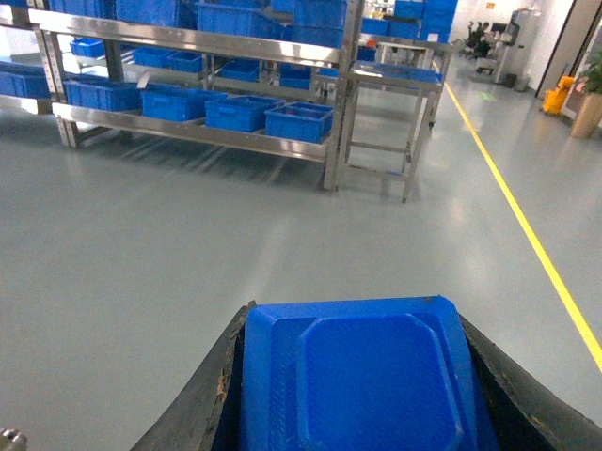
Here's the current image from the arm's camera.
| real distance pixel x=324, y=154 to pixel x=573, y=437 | 2.327 m |
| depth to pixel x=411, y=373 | 0.069 m |
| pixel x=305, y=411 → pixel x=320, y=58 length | 2.224 m |
